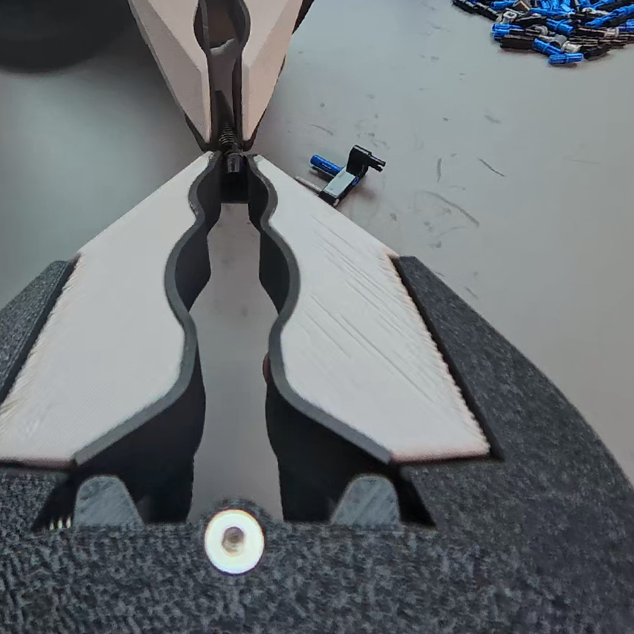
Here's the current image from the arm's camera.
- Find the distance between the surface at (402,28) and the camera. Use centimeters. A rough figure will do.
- about 30 cm
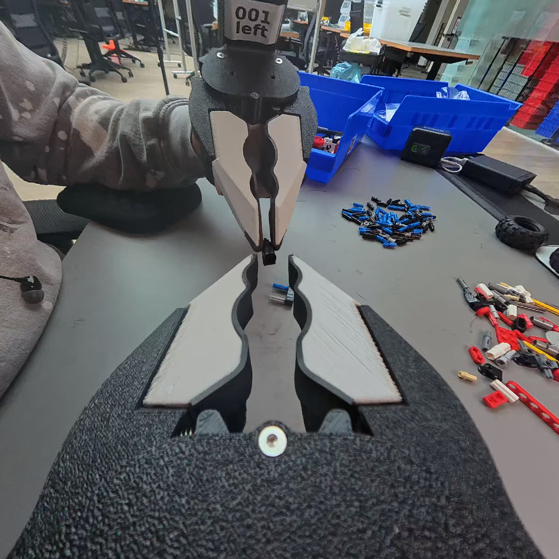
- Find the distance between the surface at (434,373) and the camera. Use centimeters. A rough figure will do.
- about 7 cm
